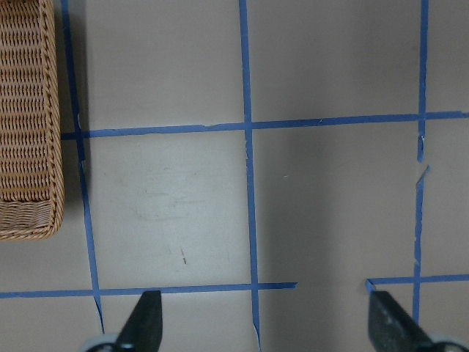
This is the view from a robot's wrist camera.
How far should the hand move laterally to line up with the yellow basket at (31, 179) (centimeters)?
30.1cm left
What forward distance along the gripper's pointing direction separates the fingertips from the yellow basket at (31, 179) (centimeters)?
32.0cm
